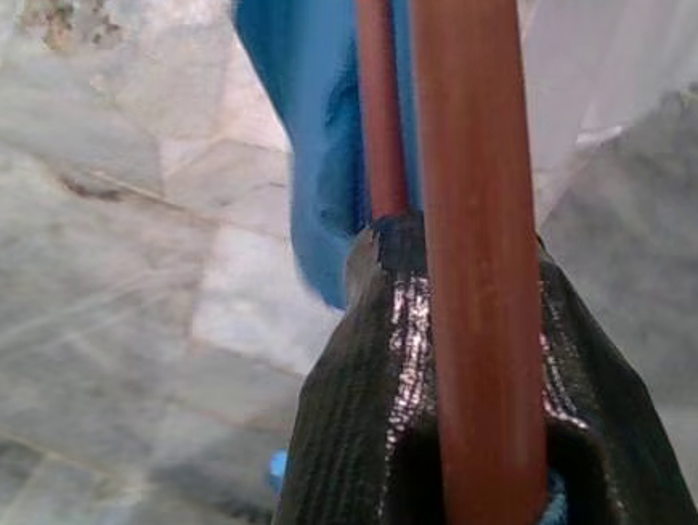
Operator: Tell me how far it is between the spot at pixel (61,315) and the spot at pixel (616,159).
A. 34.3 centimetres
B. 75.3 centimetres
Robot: B. 75.3 centimetres
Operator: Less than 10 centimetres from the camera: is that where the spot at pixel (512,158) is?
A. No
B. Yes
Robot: B. Yes
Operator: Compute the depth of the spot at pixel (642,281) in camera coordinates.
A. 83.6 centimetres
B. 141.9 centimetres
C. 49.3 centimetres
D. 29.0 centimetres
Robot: A. 83.6 centimetres
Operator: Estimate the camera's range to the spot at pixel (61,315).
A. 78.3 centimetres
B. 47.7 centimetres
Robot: A. 78.3 centimetres
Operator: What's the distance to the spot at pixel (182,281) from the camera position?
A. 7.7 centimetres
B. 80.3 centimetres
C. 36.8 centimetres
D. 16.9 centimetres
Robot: B. 80.3 centimetres
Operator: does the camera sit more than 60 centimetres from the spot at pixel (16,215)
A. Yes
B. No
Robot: A. Yes
